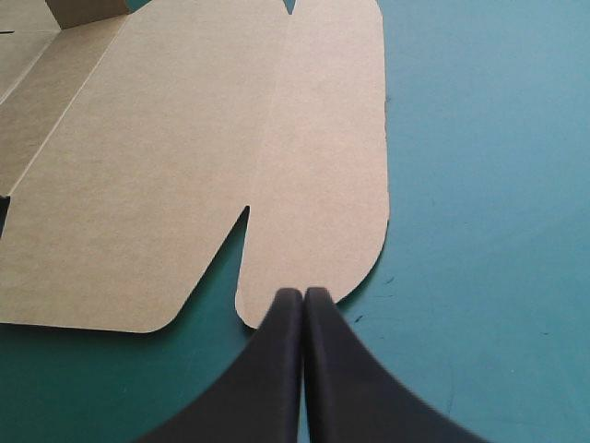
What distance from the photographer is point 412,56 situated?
43.8 cm

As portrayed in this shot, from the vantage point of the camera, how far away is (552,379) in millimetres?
243

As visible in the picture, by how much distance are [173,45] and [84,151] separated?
16.1 cm

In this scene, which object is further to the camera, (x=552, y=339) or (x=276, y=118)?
(x=276, y=118)

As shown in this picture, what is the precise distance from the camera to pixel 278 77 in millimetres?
429

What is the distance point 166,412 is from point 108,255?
0.116 meters

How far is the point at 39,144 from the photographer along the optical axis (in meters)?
0.386

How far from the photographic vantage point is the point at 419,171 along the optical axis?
34.3 cm

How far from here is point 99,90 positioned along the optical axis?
0.430 metres

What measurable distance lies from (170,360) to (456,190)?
0.223 meters

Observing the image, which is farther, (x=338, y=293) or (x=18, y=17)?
(x=18, y=17)

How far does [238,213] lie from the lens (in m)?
0.327

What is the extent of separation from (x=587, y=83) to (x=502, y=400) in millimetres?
297

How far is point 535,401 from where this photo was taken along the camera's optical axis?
0.779 ft

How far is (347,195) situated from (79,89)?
0.920 ft

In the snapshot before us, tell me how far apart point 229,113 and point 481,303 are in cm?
25.3

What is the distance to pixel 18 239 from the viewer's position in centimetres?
32.2

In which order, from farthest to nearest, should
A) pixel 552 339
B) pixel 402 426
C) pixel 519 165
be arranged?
pixel 519 165 → pixel 552 339 → pixel 402 426

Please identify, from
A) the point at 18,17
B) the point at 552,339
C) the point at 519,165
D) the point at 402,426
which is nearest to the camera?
the point at 402,426

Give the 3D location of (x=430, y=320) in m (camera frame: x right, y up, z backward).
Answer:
(0.080, -0.071, -0.268)

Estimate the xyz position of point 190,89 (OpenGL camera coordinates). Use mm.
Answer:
(-96, 102, -425)

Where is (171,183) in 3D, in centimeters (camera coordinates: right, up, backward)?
(-9.5, 1.3, -35.0)

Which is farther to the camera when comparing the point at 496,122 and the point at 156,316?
the point at 496,122
